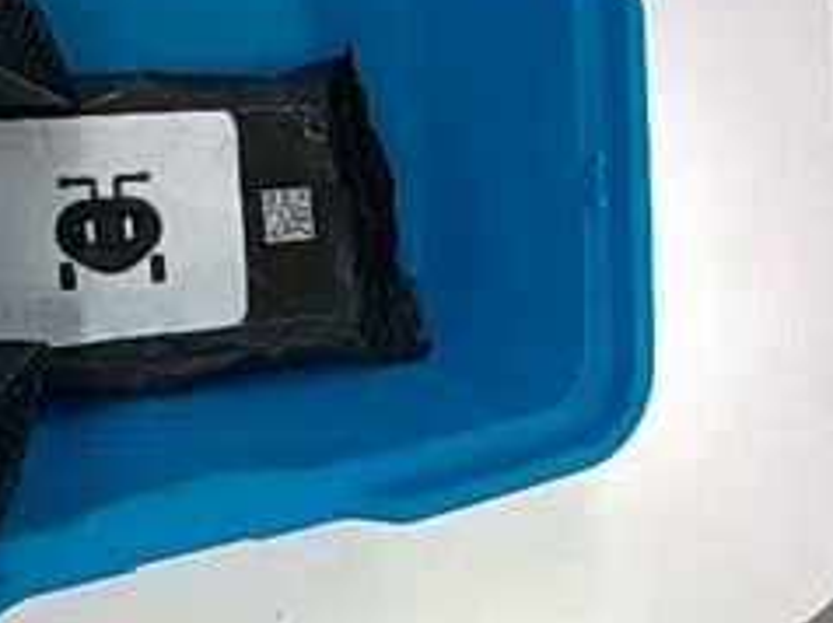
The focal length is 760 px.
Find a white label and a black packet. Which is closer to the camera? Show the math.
White label: at (103, 229), depth ≈ 19.5 cm
Black packet: at (330, 299), depth ≈ 21.8 cm
Comparison: 19.5 < 21.8
Closer: white label
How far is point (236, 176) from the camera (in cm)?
20.2
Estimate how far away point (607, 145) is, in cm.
18.8
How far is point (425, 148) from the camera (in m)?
0.239
